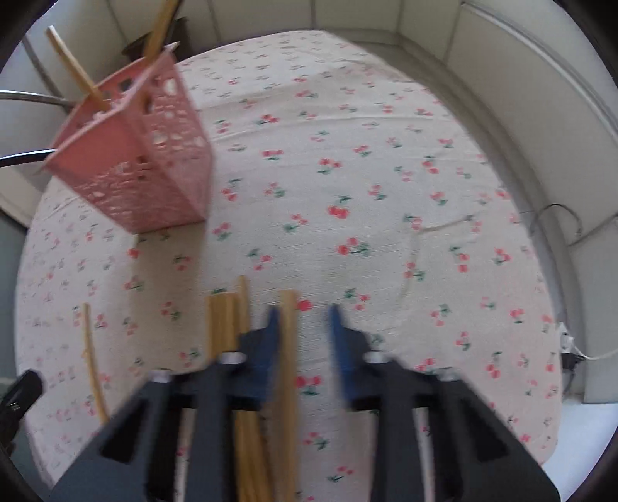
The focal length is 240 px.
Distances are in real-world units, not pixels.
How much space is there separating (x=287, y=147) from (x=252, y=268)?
0.098 m

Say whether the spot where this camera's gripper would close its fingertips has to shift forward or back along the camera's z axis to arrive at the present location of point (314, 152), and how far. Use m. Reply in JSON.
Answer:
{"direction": "forward", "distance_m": 0.038}

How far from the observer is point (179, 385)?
2.67 inches

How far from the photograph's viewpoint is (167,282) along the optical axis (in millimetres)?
138

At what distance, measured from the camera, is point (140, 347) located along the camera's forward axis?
0.123 meters

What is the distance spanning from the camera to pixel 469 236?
138 mm

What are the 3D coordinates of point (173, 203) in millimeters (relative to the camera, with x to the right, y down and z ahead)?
(-79, -31, 126)

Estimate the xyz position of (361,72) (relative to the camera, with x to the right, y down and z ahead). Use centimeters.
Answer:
(6.5, -20.9, 20.8)

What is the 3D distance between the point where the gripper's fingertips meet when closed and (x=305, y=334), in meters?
0.008

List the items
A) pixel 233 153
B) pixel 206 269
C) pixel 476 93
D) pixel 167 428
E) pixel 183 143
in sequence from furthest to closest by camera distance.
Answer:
pixel 476 93 > pixel 233 153 > pixel 206 269 > pixel 183 143 > pixel 167 428

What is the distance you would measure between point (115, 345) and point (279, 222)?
151mm

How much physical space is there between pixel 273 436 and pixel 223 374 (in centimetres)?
6.8

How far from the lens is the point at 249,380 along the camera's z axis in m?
0.072

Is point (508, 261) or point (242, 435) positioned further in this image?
point (508, 261)

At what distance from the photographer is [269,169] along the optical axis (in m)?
0.163

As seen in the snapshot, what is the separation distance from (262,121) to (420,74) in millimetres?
911

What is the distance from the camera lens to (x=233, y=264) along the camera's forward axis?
0.140m

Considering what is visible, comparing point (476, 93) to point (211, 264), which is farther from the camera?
point (476, 93)

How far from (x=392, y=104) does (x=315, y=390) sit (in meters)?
0.247

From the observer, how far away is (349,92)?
194 millimetres

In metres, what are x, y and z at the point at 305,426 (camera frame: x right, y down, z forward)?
(0.000, 0.093, 0.105)

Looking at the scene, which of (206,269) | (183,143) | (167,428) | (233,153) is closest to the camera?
(167,428)

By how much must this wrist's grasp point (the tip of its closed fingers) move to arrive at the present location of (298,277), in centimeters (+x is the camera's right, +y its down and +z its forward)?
(-0.5, -2.4, 0.6)

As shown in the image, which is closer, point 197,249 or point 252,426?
point 252,426

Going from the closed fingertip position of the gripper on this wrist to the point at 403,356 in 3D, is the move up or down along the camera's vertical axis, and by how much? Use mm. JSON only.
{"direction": "down", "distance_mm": 20}

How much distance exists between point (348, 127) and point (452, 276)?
141 mm

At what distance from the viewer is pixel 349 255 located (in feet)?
0.453
